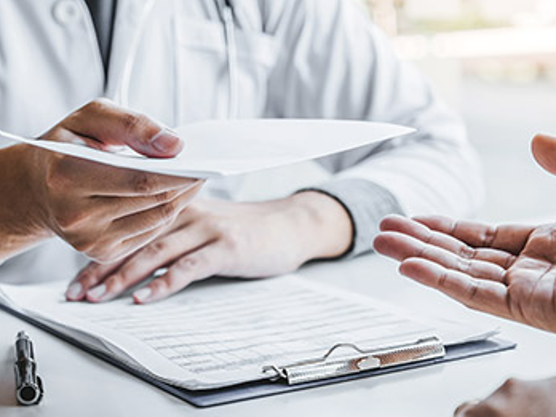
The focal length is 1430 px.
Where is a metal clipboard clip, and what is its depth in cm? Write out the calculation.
Position in the image: (358, 360)
Endpoints: (264, 371), (443, 347)
Size in pixels = √((443 - 264)² + (371 - 347)²) = 181 px
Real size ≈ 11.4 cm
Depth = focal length · real size / size in pixels = 1430 · 11.4 / 181 = 90.1 cm
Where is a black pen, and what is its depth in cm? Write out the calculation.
Position in the image: (26, 373)
Endpoints: (21, 331), (29, 405)
Size in pixels = √((29 - 21)² + (405 - 331)²) = 74 px
Real size ≈ 4.5 cm
Depth = focal length · real size / size in pixels = 1430 · 4.5 / 74 = 87.0 cm
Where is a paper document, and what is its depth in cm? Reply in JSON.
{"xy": [229, 325], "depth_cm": 100.8}
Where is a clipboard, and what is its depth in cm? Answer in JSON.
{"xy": [302, 371], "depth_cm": 89.1}
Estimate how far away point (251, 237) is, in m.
1.159
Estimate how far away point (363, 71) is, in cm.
145.6
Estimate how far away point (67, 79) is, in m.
1.249
